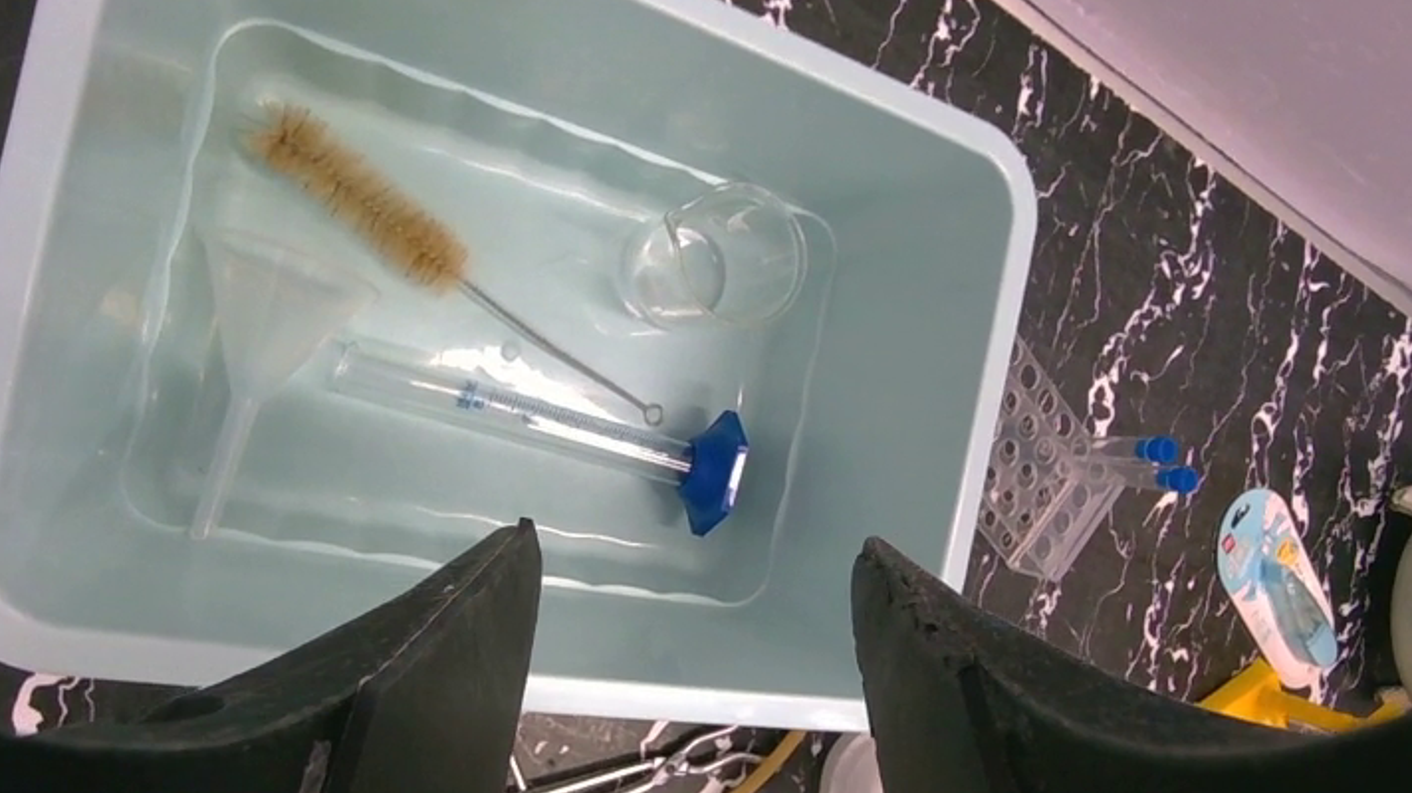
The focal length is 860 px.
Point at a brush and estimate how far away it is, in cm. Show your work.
Pixel: (294, 143)
Opposite edges: (264, 120), (585, 376)
Apparent size = sqrt((585 - 264)**2 + (376 - 120)**2) = 411 px
True size ~ 15.8 cm
Depth = focal length * true size / apparent size = 860 * 15.8 / 411 = 33.1 cm
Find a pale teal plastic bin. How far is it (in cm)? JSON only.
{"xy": [562, 90], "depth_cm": 31.1}
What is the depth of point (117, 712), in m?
0.325
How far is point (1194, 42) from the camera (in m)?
0.488
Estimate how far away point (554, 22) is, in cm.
26.4
